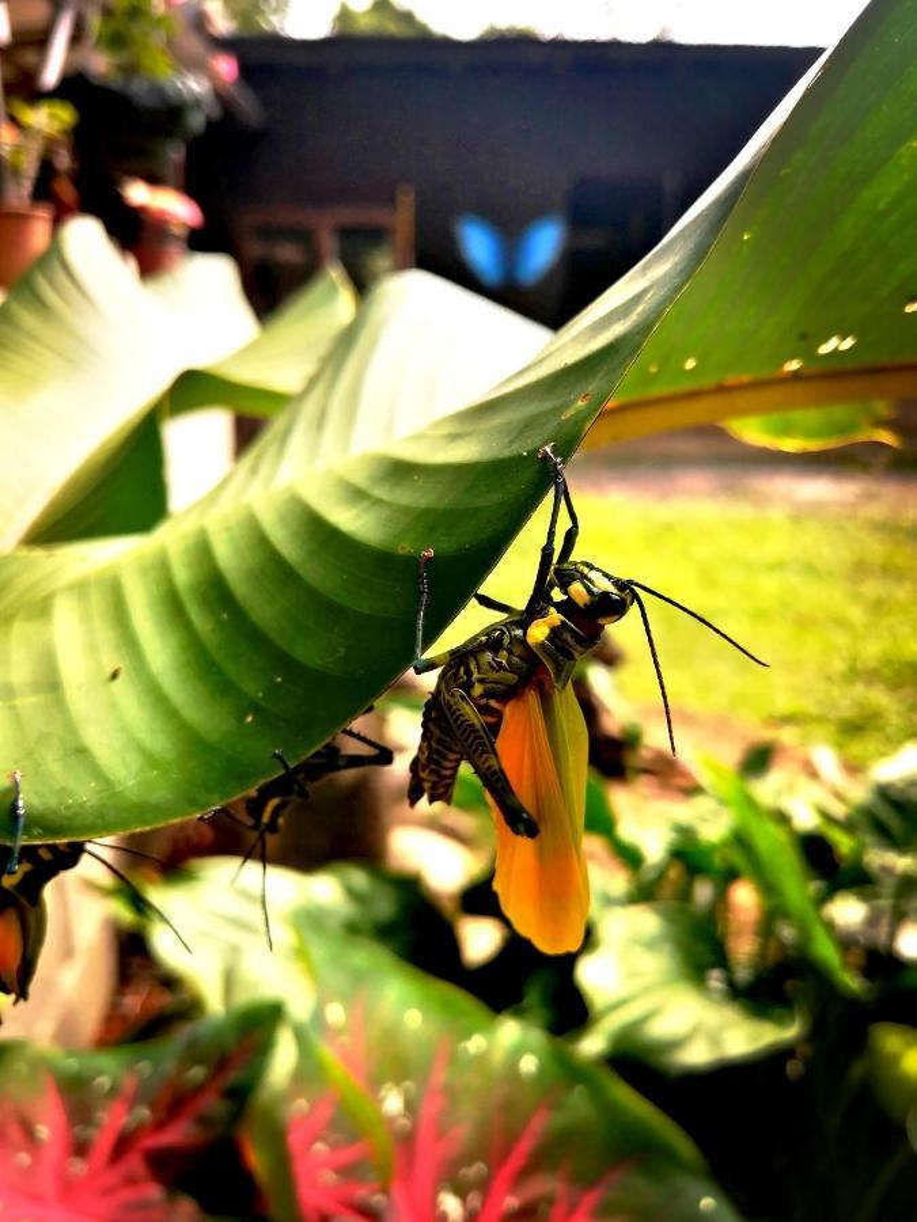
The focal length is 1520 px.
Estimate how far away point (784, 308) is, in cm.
46.3
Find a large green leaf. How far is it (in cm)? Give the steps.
Location: (669, 993)
Endpoints: (592, 944), (761, 1055)
Apparent size = √((761 - 592)² + (1055 - 944)²) = 202 px
True size ≈ 9.9 cm
Distance = focal length × true size / apparent size = 1520 × 9.9 / 202 = 74.5 cm
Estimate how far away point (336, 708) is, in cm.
36.5
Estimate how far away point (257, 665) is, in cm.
37.5
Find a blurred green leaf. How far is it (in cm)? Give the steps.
Location: (779, 875)
Endpoints: (708, 761), (847, 991)
Apparent size = √((847 - 708)² + (991 - 761)²) = 269 px
True size ≈ 13.1 cm
Distance = focal length × true size / apparent size = 1520 × 13.1 / 269 = 74.0 cm
